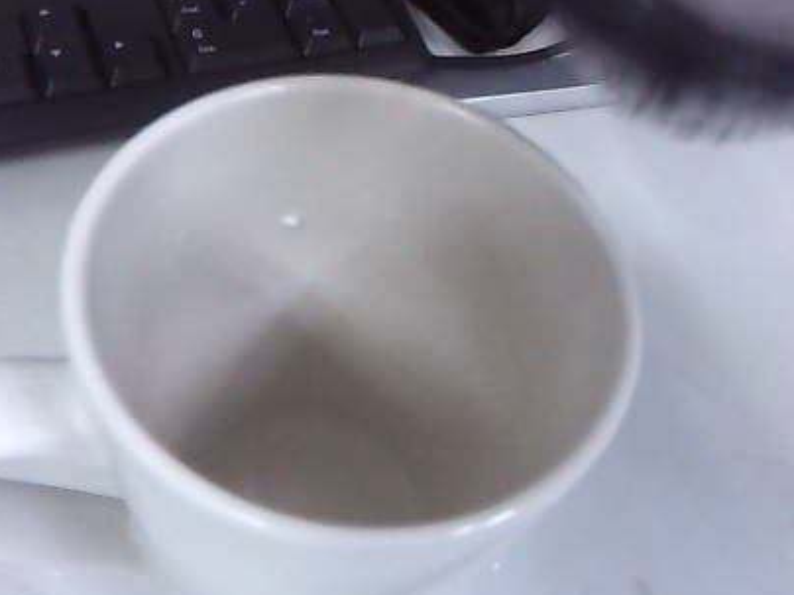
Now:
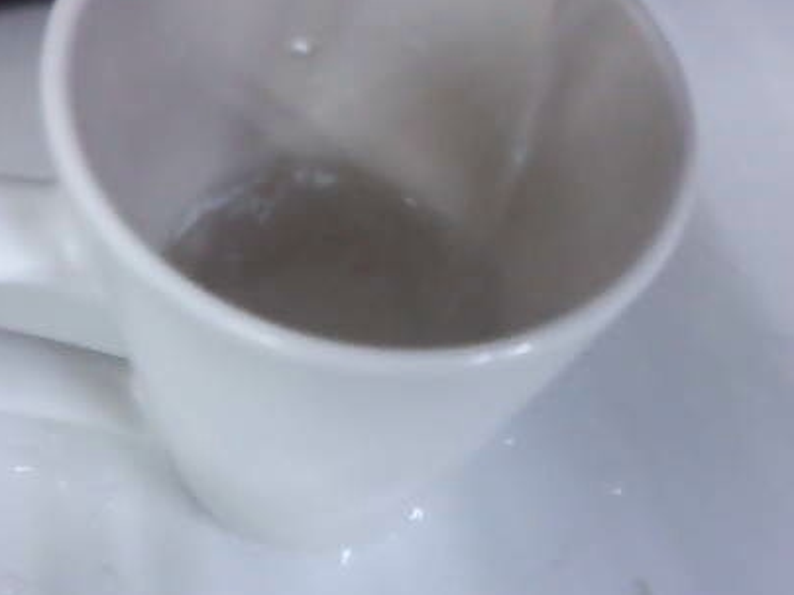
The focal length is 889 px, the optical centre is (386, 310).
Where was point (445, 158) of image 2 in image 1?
[423, 311]
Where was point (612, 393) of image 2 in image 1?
[594, 516]
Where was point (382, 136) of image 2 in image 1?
[365, 291]
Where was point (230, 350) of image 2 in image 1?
[223, 530]
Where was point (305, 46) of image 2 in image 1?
[294, 220]
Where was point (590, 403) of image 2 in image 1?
[574, 526]
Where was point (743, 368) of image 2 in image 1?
[721, 487]
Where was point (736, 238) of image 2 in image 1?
[708, 359]
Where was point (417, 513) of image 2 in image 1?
out of view
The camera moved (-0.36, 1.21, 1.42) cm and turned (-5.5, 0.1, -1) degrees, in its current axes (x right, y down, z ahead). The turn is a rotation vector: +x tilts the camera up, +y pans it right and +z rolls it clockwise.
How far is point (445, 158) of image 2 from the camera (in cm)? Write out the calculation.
In image 1: (423, 311)
Lens distortion: small
With the camera's turn undone = (423, 311) rotated by (5.5, -0.1, 1) degrees = (422, 226)
Parallax in y = 226 - 158 = 68 px
Pixels from centre = 226 - 310 = -84 px
Depth = (focal length × move down - pixels from centre × move ahead) / parallax = (889 × 1.21 - (-84) × 1.42) / 68 = (1075.69 - (-119.28)) / 68 = 1194.97 / 68 = 17.6 cm
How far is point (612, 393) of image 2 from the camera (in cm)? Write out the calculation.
In image 1: (594, 516)
Lens distortion: small
With the camera's turn undone = (594, 516) rotated by (5.5, -0.1, 1) degrees = (586, 431)
Parallax in y = 431 - 393 = 38 px
Pixels from centre = 431 - 310 = 121 px
Depth = (focal length × move down - pixels from centre × move ahead) / parallax = (889 × 1.21 - 121 × 1.42) / 38 = (1075.69 - 171.82) / 38 = 903.87 / 38 = 23.8 cm
